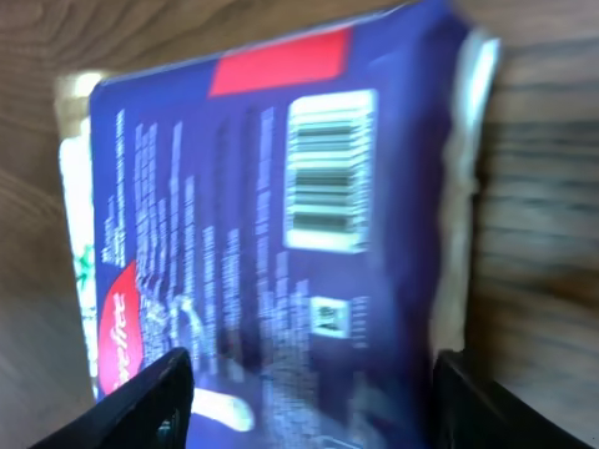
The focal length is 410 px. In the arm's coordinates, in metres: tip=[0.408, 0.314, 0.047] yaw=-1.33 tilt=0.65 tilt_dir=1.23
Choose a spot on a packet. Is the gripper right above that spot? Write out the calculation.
Packet: pixel (276, 225)
Going straight down, the gripper lands at: (308, 371)
Error right in the image ≈ -0.005 m
Error up in the image ≈ 0.034 m
Image right, in the arm's axes = (cos(yaw), sin(yaw)) = (cos(-1.33), sin(-1.33)) = (0.238, -0.971)
Image up, in the arm's axes = (-sin(yaw), cos(yaw)) = (0.971, 0.238)
Move = error right × image right + error up × image up = -0.005 × (0.238, -0.971) + 0.034 × (0.971, 0.238) = (0.032, 0.013) m
Goal = tip + move = (0.408, 0.314) + (0.032, 0.013) = (0.440, 0.327) m
Distance to move = √(0.032² + 0.013²) = 0.035 m
Lined up (within 0.02 m)? 0.035 ≥ 0.02, so no
